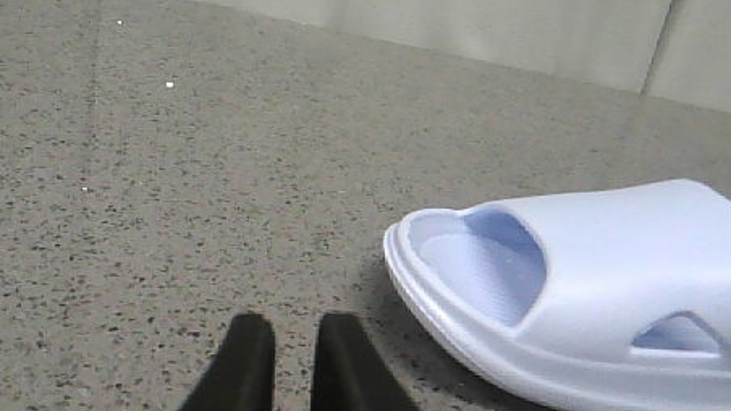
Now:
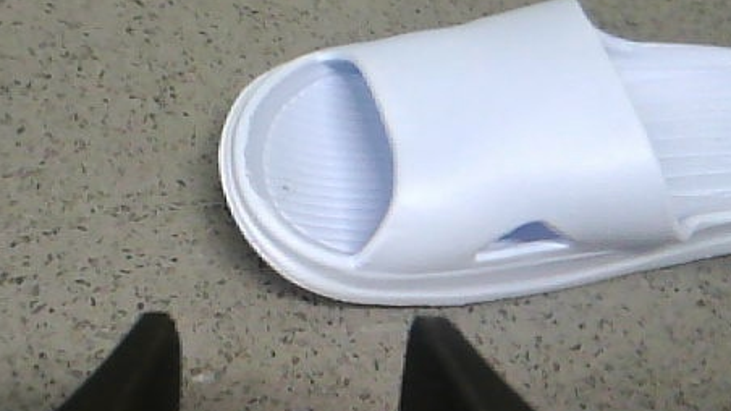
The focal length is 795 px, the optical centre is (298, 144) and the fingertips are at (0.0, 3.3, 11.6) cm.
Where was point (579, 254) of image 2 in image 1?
out of view
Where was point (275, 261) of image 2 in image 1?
[440, 322]
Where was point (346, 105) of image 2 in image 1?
[488, 248]
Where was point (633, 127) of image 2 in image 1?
out of view
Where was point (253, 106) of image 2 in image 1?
[411, 218]
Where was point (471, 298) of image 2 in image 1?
out of view
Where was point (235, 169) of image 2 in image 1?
[400, 246]
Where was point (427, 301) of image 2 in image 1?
[584, 408]
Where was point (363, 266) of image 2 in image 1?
[523, 336]
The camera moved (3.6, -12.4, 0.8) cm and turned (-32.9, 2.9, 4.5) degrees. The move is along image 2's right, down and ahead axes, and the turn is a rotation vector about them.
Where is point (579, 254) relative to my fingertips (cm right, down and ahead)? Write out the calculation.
Match in image 1: out of view, so can't triangulate
Depth by eye ≈ 25.1 cm
Right of the camera = (x - centre x) * depth / focal length = (579 - 298) * 25.1 / 795 = 8.9 cm
Down from the camera = (y - centre y) * depth / focal length = (254 - 144) * 25.1 / 795 = 3.5 cm
Offset = (right, down, depth) - fingertips = (8.9, 3.5, 25.1) - (0.0, 3.3, 11.6) = (8.9, 0.2, 13.5) cm
Between the fingers? no
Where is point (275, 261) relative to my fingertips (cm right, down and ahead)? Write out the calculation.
Match in image 1: (440, 322)
Lens distortion: small
Without the rotation = (440, 322) rotated by (32.9, -2.9, -4.5) degrees = (398, -160)
Shift in y = -160 - 261 = -421 px
Pixels from centre = -160 - 144 = -304 px
Depth = (focal length * move down - pixels from centre * move ahead) / shift = (795 * (-12.4) - (-304) * 0.8) / (-421) = (-9858 - (-243.2)) / (-421) = -9614.8 / (-421) = 22.8 cm
Right of the camera = (x - centre x) * depth / focal length = (275 - 298) * 22.8 / 795 = -0.7 cm
Down from the camera = (y - centre y) * depth / focal length = (261 - 144) * 22.8 / 795 = 3.4 cm
Offset = (right, down, depth) - fingertips = (-0.7, 3.4, 22.8) - (0.0, 3.3, 11.6) = (-0.7, 0.1, 11.2) cm
Between the fingers? no
